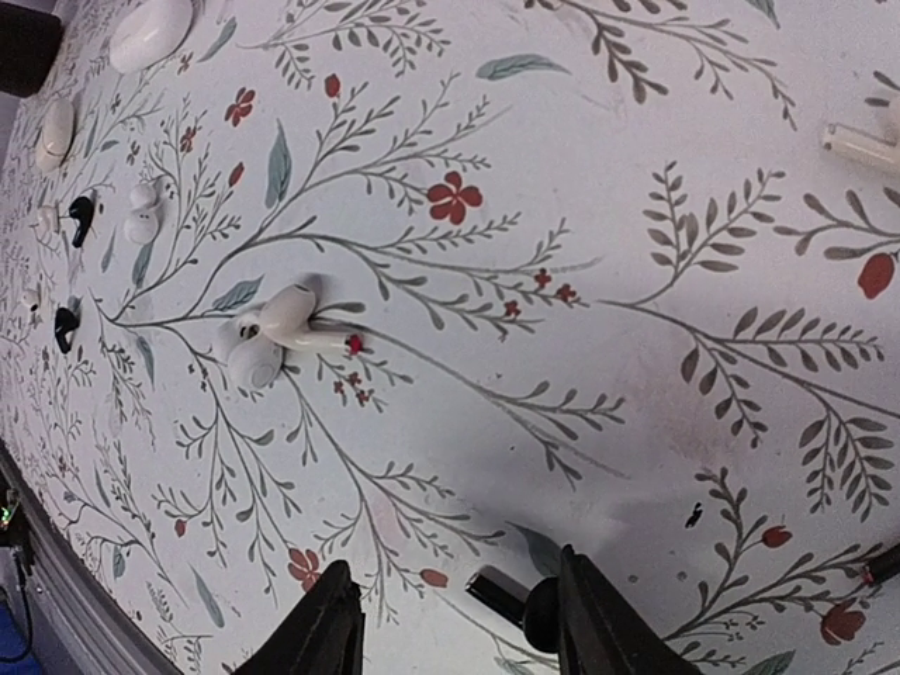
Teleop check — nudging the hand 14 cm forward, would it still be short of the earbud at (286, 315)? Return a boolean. false
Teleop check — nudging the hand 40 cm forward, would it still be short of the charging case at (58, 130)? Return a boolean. false
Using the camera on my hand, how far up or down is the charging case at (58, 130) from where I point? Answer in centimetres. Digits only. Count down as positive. -11.7
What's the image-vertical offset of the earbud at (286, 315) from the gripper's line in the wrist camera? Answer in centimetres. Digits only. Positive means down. -3.8
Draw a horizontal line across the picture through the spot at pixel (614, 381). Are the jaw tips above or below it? below
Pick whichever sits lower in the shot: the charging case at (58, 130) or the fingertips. the fingertips
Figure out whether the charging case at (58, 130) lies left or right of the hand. left
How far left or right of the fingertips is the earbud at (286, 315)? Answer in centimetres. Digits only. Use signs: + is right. -4.7
